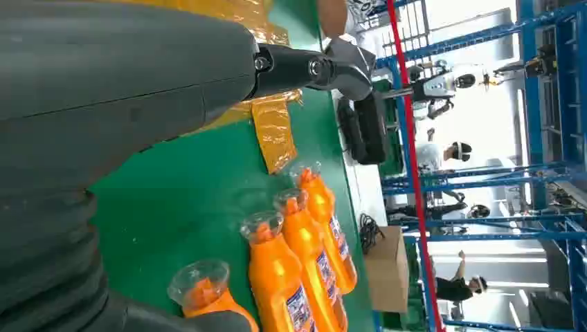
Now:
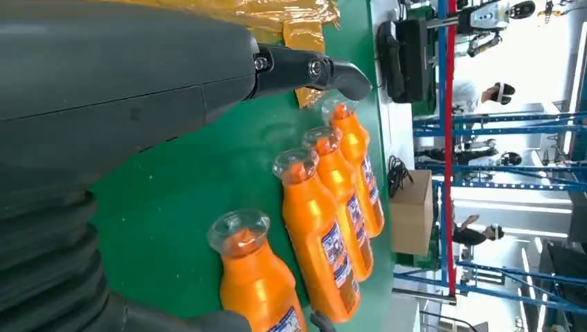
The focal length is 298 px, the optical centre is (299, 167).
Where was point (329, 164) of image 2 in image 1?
[297, 222]
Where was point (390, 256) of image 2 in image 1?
[372, 318]
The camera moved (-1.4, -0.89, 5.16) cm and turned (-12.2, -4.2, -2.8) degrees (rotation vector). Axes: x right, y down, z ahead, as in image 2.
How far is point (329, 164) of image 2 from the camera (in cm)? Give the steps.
Match in image 1: (297, 222)
Lens distortion: small
Without the rotation = (297, 222) rotated by (12.2, 4.2, 2.8) degrees = (318, 158)
Disparity in x = 318 - 329 = -11 px
Pixels from centre = 318 - 299 = 19 px
Depth = (focal length * move right - pixels from centre * move ahead) / disparity = (298 * (-1.4) - 19 * 5.16) / (-11) = (-417.2 - 98.04) / (-11) = -515.24 / (-11) = 46.8 cm
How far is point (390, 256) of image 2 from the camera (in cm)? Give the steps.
Match in image 1: (372, 318)
Lens distortion: small
Without the rotation = (372, 318) rotated by (12.2, 4.2, 2.8) degrees = (383, 251)
Disparity in x = 383 - 390 = -7 px, too small to triangulate
Estimated depth ≈ 106.2 cm
